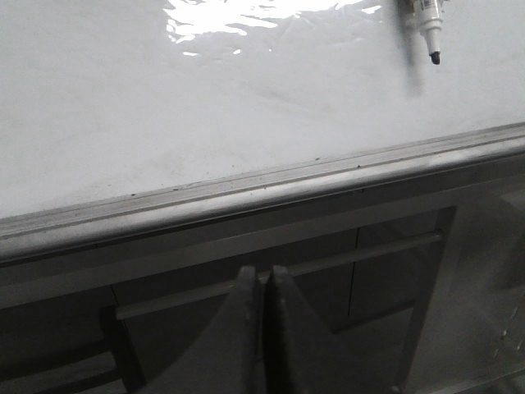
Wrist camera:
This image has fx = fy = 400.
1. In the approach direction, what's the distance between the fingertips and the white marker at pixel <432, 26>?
19 cm
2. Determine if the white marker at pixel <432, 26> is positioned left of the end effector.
no
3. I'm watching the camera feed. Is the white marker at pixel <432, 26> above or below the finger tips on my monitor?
above
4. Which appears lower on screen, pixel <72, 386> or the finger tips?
pixel <72, 386>
